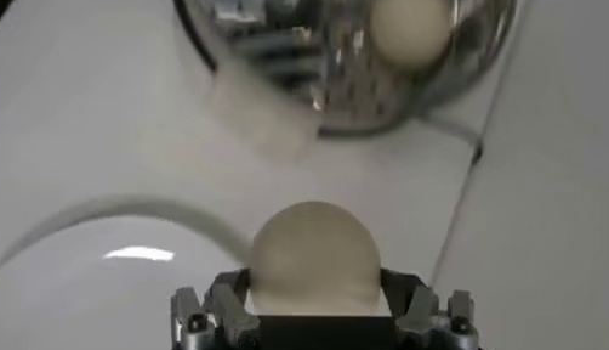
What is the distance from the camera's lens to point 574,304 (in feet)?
1.562

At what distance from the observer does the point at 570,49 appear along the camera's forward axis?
550mm

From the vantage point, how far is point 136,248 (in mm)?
426

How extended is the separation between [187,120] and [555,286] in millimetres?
484

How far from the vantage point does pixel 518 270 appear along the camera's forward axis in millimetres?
492

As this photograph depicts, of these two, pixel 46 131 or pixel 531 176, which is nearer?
pixel 46 131

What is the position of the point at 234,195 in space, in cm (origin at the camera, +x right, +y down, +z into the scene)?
(-8.4, 2.4, 47.4)

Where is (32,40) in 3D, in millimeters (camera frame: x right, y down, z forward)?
(-295, -145, 424)

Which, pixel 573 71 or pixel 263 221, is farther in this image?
pixel 573 71

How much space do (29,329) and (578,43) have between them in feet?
2.459

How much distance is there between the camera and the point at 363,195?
52.7cm

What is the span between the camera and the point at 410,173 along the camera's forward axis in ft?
1.812

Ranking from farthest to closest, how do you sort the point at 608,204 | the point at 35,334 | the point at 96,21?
1. the point at 608,204
2. the point at 96,21
3. the point at 35,334

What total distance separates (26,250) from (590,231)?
0.640m

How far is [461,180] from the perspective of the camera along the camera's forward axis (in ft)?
1.897

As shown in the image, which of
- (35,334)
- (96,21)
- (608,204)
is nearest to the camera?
(35,334)

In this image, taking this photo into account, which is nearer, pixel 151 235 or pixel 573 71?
pixel 151 235

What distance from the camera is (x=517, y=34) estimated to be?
2.087ft

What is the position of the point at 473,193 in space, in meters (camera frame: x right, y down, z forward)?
(0.240, 0.027, 0.567)

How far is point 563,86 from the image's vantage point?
1.766 ft

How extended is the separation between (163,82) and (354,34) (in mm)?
230

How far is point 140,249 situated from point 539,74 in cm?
57.6

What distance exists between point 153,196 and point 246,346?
34.3 centimetres
